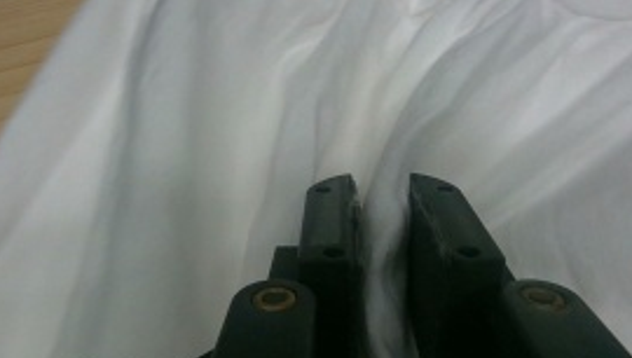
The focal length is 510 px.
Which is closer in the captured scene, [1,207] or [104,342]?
[104,342]

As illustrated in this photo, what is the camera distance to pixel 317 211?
92 mm

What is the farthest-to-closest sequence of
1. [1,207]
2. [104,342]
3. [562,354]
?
[1,207] → [104,342] → [562,354]

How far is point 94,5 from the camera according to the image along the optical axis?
17.2 centimetres

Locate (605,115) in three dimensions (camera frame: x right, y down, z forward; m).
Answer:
(0.066, -0.015, 0.115)

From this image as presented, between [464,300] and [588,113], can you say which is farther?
[588,113]

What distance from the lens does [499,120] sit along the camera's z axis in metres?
0.118

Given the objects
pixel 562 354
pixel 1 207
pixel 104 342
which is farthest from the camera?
pixel 1 207

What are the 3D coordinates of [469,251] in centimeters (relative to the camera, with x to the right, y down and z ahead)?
(2.4, 1.1, 7.7)

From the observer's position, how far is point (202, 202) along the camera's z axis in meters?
0.120

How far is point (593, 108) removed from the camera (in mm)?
117

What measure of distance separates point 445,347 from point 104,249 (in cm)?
8.0

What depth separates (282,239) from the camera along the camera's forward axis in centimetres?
11.0

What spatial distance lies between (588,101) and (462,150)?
34mm

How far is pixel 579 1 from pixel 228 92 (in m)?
0.099

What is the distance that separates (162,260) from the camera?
112 millimetres

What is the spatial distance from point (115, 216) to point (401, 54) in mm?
83

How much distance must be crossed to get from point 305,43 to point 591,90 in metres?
0.074

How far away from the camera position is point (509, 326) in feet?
0.216

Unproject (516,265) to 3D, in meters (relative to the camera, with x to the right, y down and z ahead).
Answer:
(0.040, 0.017, 0.100)

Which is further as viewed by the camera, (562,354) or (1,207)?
(1,207)

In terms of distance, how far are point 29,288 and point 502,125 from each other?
115mm

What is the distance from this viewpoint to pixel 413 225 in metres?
0.095
